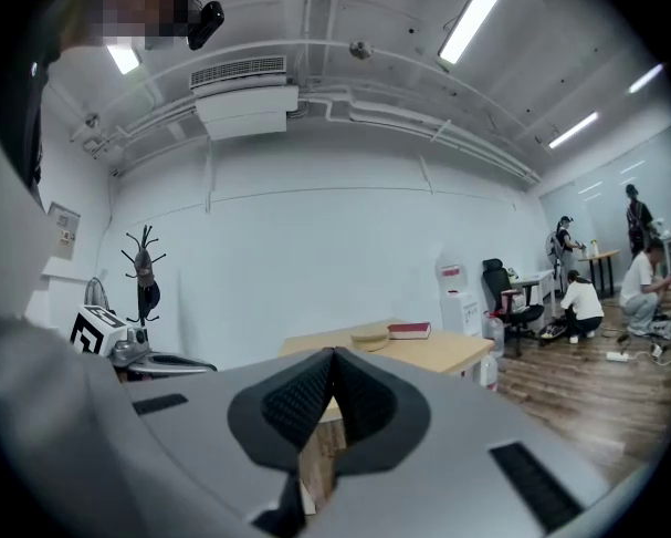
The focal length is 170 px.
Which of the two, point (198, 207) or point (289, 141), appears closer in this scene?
point (198, 207)

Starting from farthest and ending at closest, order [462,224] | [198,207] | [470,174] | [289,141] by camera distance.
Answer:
[470,174], [462,224], [289,141], [198,207]

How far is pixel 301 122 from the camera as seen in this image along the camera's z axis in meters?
1.797

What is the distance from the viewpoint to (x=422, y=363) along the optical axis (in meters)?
0.605

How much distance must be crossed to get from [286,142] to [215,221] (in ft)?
4.179

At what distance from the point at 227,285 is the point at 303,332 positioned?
32.12 inches

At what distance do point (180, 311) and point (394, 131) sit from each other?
3557mm

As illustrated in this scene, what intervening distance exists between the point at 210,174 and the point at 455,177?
3367 millimetres

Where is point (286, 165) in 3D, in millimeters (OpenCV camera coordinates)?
(-541, -1156, 1647)

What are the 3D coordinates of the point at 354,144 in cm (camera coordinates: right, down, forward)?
(24.8, -160.6, 185.5)

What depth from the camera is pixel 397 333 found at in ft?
3.141

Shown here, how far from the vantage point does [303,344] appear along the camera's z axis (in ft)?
3.730

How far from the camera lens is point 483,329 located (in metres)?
1.708

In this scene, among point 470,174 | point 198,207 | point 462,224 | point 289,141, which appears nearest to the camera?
point 198,207

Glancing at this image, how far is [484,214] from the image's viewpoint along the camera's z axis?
2.089m

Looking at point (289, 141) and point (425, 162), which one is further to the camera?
point (425, 162)

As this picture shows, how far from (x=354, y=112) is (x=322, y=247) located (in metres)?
1.526

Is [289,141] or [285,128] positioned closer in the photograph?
[285,128]

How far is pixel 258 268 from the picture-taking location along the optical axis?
1428 millimetres

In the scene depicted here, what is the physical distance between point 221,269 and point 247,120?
5.060ft

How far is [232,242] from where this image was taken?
142.3 centimetres

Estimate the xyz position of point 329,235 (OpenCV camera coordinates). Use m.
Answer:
(-0.053, -0.326, 1.591)

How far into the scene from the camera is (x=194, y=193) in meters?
1.415
